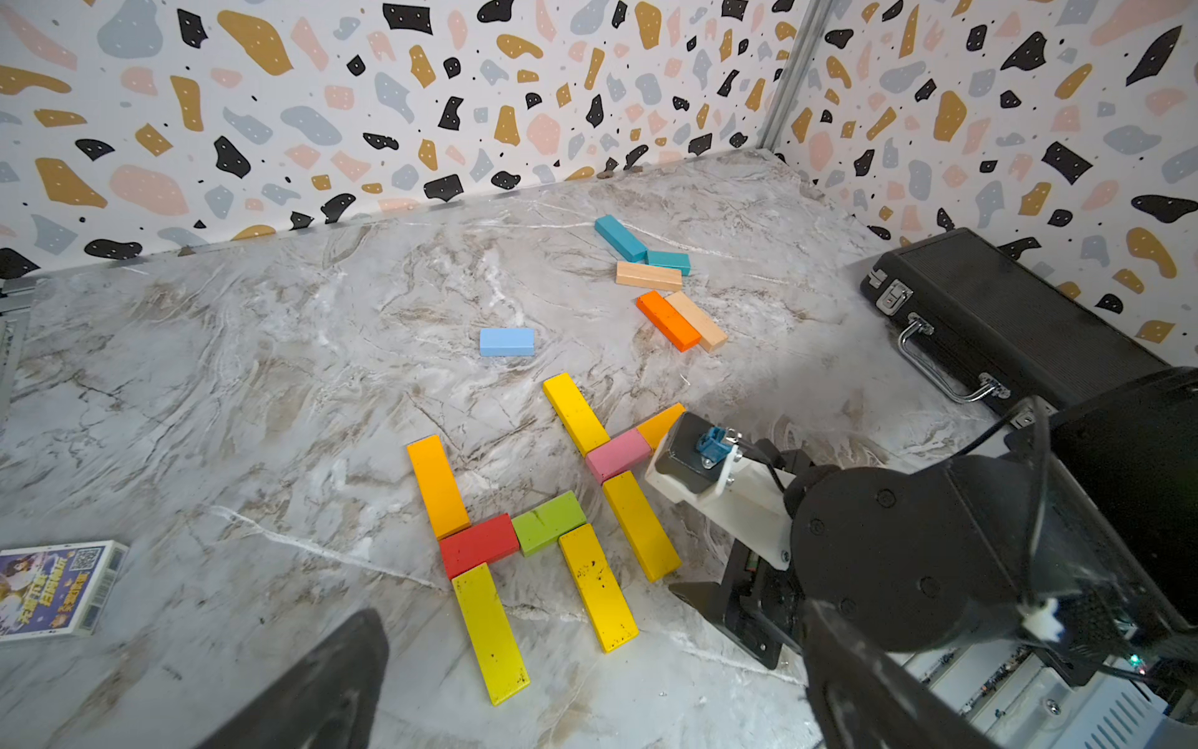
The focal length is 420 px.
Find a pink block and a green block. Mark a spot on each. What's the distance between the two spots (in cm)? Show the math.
Pink block: at (613, 459), depth: about 40.1 cm
Green block: at (555, 518), depth: about 36.5 cm
Gap across the image: about 6.8 cm
Depth gap = 40.1 - 36.5 = 3.6 cm
Straight-line distance = sqrt(gap across the image^2 + depth gap^2) = sqrt(6.8^2 + 3.6^2) = 7.7 cm
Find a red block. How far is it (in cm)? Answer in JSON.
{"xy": [488, 542], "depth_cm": 34.7}
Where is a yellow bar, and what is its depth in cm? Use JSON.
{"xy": [609, 612], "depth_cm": 32.8}
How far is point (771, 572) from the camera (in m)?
0.238
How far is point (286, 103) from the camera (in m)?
0.479
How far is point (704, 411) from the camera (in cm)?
46.4
